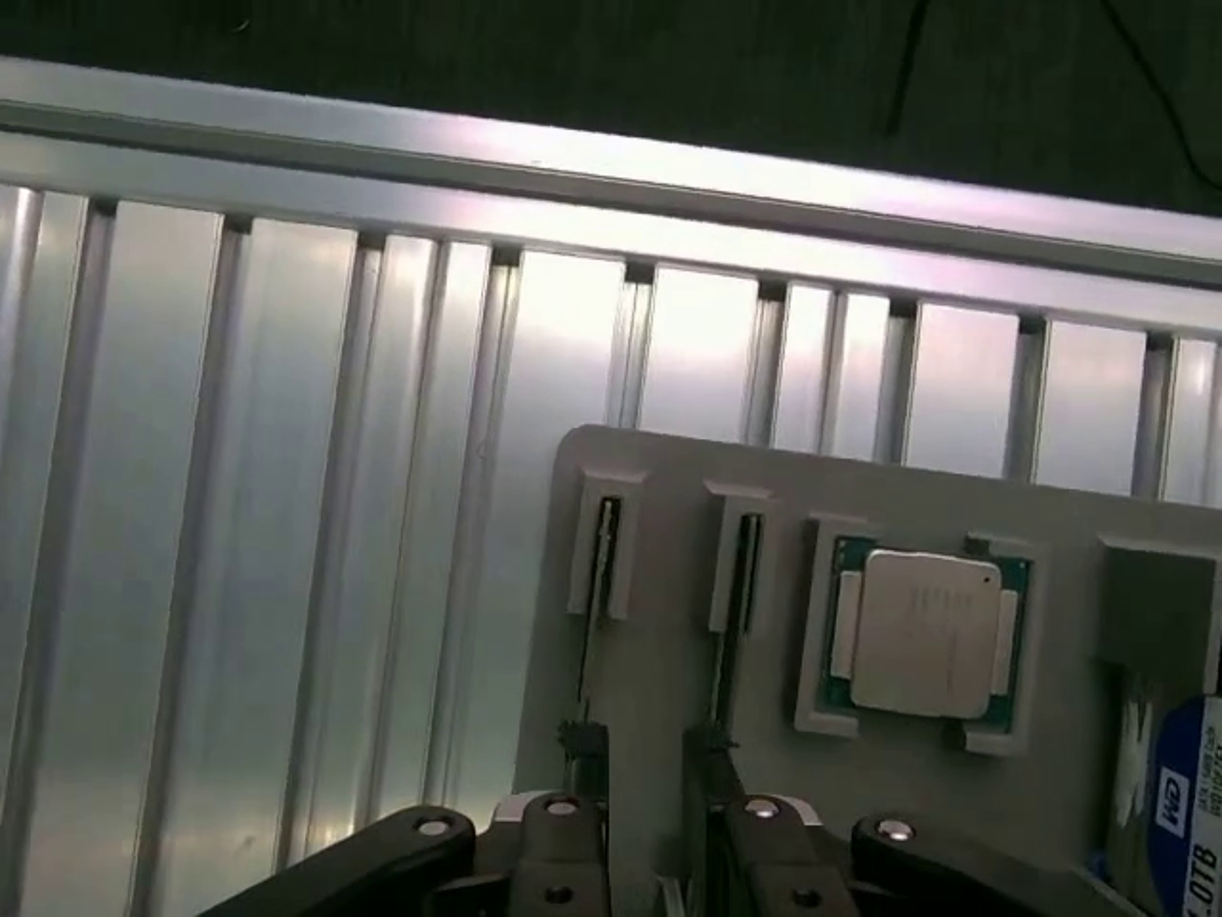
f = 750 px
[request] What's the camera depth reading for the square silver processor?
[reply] roughly 7.9 inches
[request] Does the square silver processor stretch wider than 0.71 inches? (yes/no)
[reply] yes
